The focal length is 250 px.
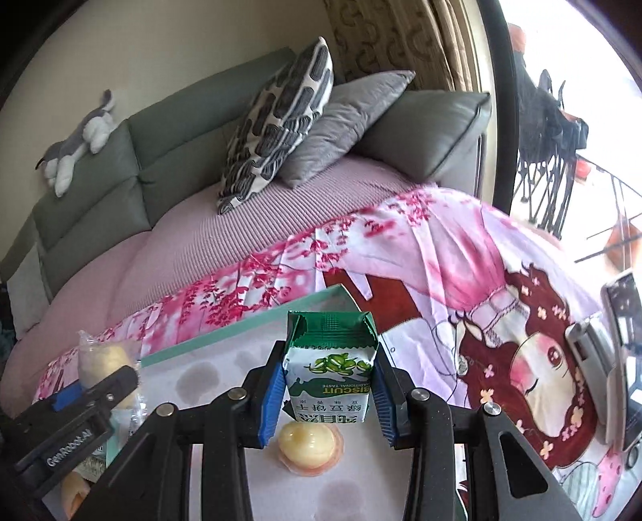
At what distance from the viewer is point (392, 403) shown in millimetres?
74

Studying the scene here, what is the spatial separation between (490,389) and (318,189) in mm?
427

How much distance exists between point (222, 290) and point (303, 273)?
11.7 centimetres

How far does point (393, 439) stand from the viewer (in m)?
0.066

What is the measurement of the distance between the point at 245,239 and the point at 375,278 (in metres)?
0.239

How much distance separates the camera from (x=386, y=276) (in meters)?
0.267

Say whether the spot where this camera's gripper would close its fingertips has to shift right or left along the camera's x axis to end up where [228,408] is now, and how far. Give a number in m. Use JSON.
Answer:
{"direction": "left", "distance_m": 0.032}

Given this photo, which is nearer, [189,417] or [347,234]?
[189,417]

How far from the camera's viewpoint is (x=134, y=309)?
0.355 meters

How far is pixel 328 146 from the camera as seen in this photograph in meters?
0.462

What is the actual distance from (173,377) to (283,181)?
428 mm

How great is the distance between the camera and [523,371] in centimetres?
14.5

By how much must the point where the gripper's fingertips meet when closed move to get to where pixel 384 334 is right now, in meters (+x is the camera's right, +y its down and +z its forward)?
(0.052, 0.010, 0.086)

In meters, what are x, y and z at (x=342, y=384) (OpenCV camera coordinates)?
(0.008, 0.046, 0.105)

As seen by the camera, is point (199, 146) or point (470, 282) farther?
point (199, 146)

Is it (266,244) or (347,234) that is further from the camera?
(266,244)

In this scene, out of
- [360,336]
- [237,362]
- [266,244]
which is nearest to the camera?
[360,336]

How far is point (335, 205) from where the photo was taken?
1.352 feet

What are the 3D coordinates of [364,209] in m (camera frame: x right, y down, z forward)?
(0.062, -0.117, 0.376)

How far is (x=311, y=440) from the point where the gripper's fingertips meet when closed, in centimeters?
6.1

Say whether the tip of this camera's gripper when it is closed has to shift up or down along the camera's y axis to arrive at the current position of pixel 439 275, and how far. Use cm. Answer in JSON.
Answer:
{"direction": "up", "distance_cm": 4.5}

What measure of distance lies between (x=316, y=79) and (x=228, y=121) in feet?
1.952

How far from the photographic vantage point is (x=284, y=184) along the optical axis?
491mm

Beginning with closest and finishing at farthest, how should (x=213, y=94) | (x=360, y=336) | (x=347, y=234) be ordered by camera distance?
(x=360, y=336) → (x=347, y=234) → (x=213, y=94)

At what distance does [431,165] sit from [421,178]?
0.112 feet

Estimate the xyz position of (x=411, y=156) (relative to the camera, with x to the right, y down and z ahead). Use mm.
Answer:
(175, -257, 433)

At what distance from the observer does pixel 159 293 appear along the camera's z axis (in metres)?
0.364
